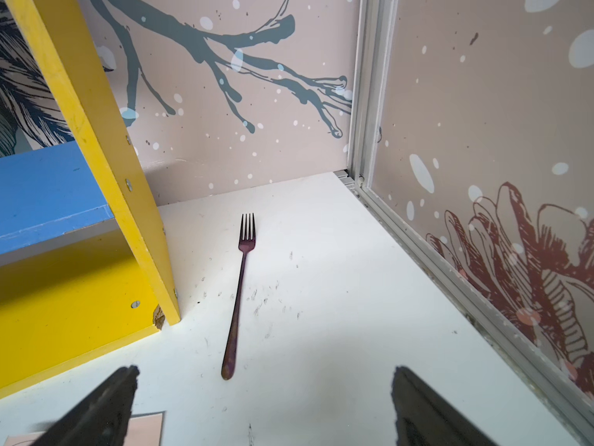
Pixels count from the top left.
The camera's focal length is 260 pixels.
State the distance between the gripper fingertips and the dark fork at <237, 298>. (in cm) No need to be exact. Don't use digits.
Twenty centimetres
